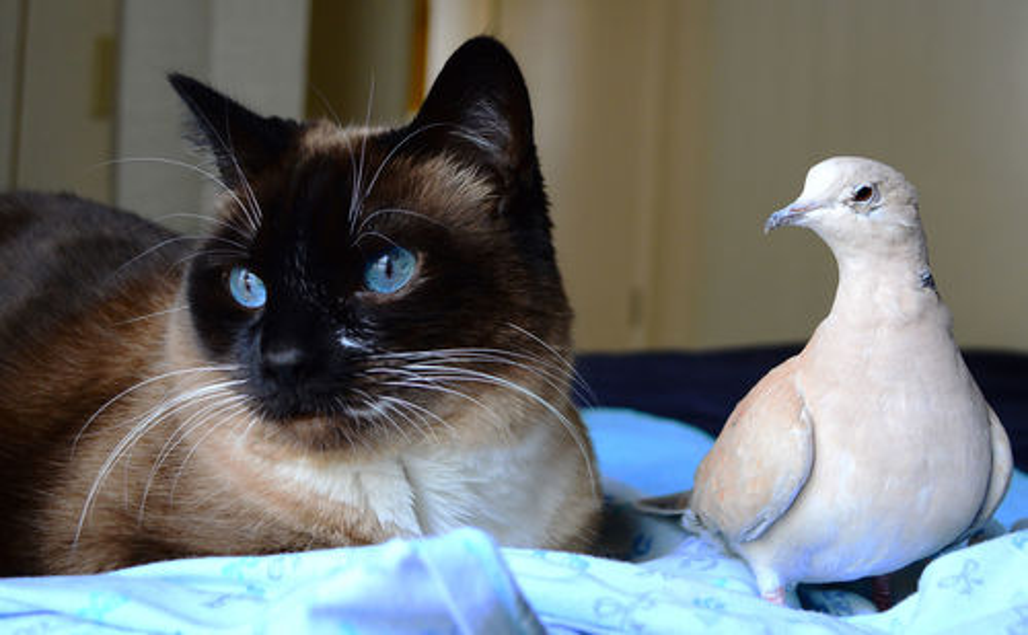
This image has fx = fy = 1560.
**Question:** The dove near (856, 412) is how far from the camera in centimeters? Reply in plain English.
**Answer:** Looking through the camera, the dove near (856, 412) is about 59.9 cm away.

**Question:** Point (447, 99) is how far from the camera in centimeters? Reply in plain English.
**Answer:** Looking through the camera, point (447, 99) is about 69.4 cm away.

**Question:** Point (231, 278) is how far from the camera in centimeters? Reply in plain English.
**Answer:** Looking through the camera, point (231, 278) is about 68.9 cm away.

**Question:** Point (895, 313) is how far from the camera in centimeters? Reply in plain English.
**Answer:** Looking through the camera, point (895, 313) is about 60.0 cm away.

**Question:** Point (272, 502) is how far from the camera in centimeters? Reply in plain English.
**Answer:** Looking through the camera, point (272, 502) is about 68.1 cm away.

